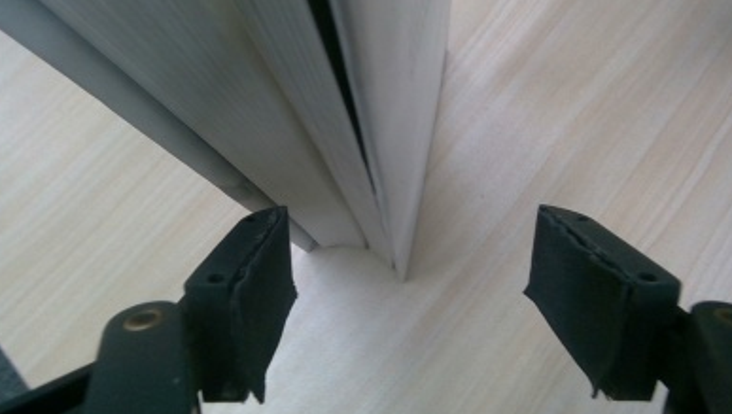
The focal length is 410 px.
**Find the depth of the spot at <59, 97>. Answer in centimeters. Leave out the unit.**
28.7

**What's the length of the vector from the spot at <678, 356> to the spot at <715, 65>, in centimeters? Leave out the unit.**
23.8

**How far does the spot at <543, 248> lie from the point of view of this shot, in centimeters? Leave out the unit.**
9.3

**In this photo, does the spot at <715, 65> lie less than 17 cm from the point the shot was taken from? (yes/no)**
No.

